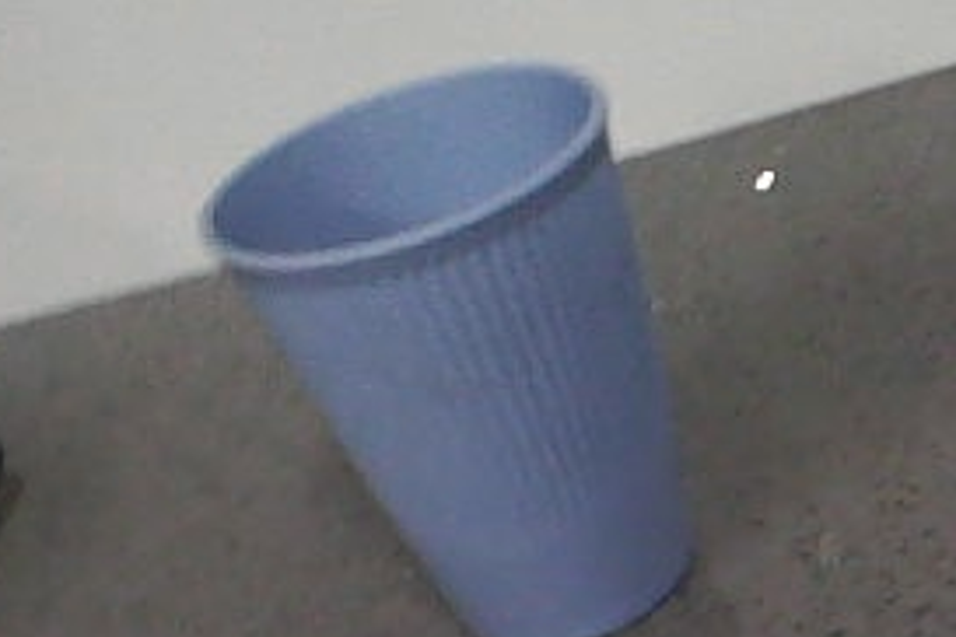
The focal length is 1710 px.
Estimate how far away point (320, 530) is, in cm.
43.4
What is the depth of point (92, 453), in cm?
50.0
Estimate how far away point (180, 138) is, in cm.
57.4
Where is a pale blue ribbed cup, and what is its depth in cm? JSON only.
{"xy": [435, 257], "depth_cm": 29.4}
